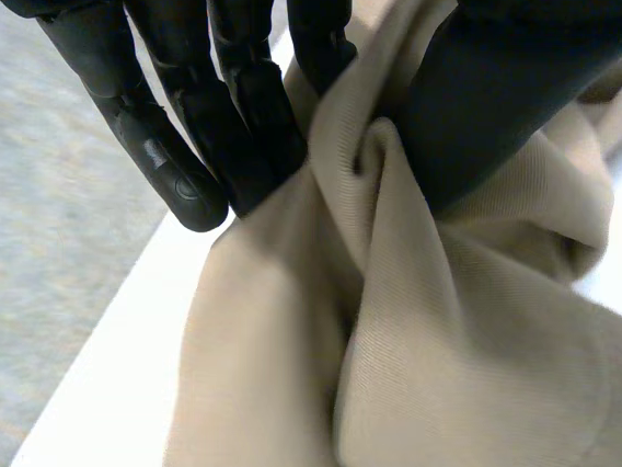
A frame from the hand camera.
**Question:** I need the actual distance from point (x=52, y=193) to point (x=2, y=259), not the on-screen one. In centimeters, please. Round it.
**Answer:** 9

**Question:** I need the actual distance from point (x=96, y=273) to point (x=82, y=155), not the on-screen one. In centimeters, please. Round it.
**Answer:** 15

**Question:** I need the actual distance from point (x=22, y=207) to point (x=85, y=317), not the on-screen one. In centimeters, please. Round it.
**Answer:** 16

**Question:** Which is closest to the camera between point (x=14, y=24) and point (x=85, y=317)?
**Answer:** point (x=14, y=24)

**Question:** camera to point (x=52, y=193) distance pls
In centimeters, please. Round it.
**Answer:** 50

